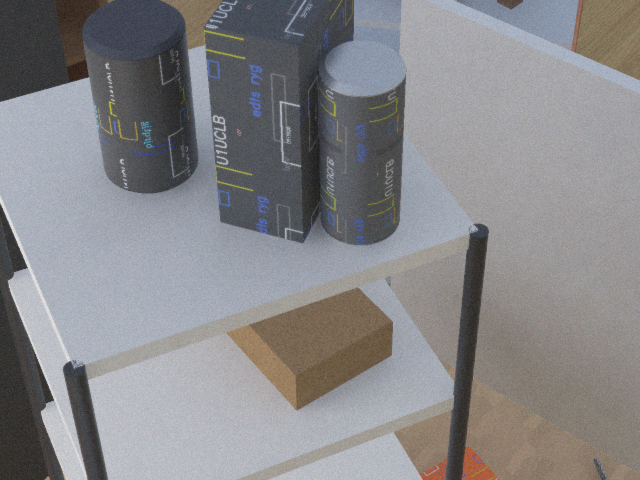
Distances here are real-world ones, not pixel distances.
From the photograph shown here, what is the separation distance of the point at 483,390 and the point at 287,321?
20.36 inches

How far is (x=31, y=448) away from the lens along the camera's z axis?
2018 millimetres

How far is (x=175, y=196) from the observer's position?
937 millimetres

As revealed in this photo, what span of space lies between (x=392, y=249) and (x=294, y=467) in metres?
0.202

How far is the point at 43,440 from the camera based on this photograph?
4.186ft

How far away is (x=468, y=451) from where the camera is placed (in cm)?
134.9

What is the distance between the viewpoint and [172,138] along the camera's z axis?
0.908m

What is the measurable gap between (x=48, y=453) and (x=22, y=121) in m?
0.414

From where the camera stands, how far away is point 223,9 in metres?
0.815

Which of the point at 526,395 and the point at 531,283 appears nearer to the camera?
the point at 531,283

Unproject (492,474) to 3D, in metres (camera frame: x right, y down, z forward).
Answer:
(0.168, 0.228, 1.330)

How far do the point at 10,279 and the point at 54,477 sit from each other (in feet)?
0.906

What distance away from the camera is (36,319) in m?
1.092

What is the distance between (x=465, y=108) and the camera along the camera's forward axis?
1638 millimetres

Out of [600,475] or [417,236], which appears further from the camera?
[600,475]

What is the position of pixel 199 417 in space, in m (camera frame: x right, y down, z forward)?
(-0.090, 0.132, 1.021)

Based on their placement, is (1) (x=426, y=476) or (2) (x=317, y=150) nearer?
(2) (x=317, y=150)
